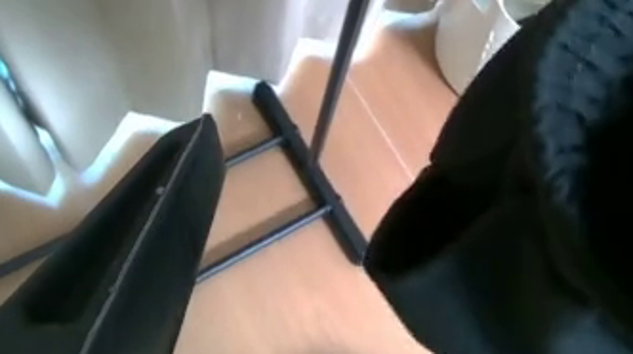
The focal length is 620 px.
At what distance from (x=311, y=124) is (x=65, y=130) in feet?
1.48

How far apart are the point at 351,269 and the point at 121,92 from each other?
512mm

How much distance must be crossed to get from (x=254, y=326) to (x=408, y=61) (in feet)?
2.15

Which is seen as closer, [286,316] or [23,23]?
[23,23]

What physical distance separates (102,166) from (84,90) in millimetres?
213

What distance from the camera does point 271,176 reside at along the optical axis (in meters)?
1.22

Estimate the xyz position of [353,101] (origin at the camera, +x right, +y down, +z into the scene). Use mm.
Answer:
(82, -158, 1303)

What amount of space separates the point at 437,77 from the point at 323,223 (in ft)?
1.43

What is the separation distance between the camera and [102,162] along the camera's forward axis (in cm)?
118.3

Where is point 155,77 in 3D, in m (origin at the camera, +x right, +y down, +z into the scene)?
(-0.261, -0.166, 1.070)

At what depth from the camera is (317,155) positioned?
1.14 metres

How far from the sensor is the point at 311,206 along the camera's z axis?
1.20 m

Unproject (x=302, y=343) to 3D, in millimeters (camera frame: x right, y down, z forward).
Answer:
(-20, 289, 1093)

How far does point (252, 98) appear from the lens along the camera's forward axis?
4.176 feet

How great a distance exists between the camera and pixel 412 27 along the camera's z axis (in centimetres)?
138.4

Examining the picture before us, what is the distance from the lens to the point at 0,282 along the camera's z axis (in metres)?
1.09

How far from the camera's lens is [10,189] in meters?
1.15

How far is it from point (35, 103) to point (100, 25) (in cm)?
14.2

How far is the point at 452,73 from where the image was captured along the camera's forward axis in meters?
1.29
